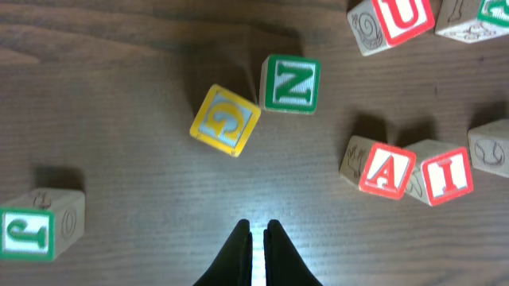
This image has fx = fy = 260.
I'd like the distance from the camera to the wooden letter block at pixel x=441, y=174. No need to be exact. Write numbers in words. one hundred fifty-six millimetres
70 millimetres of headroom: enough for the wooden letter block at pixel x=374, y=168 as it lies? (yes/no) yes
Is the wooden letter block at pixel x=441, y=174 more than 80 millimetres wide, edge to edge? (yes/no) no
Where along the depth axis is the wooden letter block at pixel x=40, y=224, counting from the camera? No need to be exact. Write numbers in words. one hundred thirty-nine millimetres
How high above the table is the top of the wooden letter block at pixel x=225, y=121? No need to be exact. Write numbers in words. thirty-one millimetres
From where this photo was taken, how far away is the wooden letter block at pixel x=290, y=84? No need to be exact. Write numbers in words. one hundred thirty-nine millimetres
